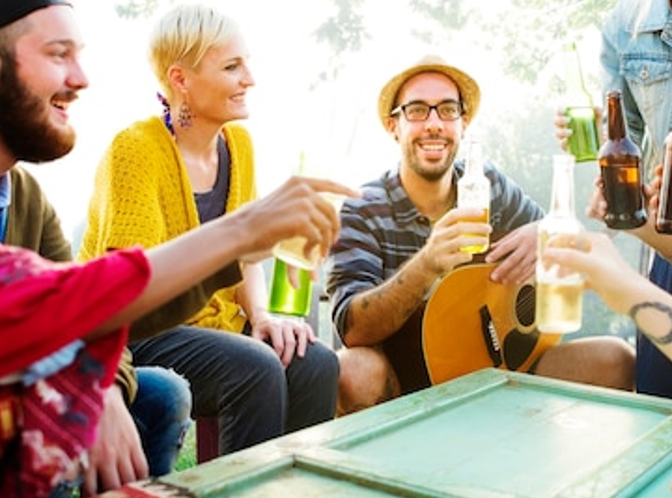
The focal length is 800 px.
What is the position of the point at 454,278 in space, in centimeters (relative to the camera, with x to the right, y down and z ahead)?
(51, 12, 340)

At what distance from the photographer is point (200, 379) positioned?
300 cm

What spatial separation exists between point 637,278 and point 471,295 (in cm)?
160

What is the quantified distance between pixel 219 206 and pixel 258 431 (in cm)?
101

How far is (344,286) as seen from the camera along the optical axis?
3.67 metres

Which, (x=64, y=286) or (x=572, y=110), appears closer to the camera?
(x=64, y=286)

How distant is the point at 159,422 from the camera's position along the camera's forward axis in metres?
2.68

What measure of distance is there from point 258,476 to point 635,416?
4.34ft

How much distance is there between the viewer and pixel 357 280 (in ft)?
12.1

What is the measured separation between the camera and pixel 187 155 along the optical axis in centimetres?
349

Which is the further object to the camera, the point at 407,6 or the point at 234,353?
the point at 407,6

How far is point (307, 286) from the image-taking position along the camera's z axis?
2.85 meters

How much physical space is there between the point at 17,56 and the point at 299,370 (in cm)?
159

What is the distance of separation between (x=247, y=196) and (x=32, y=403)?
7.53ft

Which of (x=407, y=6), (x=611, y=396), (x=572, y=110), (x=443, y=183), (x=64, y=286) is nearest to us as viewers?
(x=64, y=286)

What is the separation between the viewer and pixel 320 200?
170cm

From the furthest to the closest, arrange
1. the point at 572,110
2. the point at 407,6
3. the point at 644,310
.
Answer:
1. the point at 407,6
2. the point at 572,110
3. the point at 644,310

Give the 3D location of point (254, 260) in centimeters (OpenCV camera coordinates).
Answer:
(-18, 2, 178)

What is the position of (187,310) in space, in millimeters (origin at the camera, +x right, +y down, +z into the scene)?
(-346, 142, 1906)

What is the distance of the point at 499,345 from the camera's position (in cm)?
352

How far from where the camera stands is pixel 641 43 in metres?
3.37

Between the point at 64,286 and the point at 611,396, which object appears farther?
the point at 611,396

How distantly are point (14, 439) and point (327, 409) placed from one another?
6.58ft
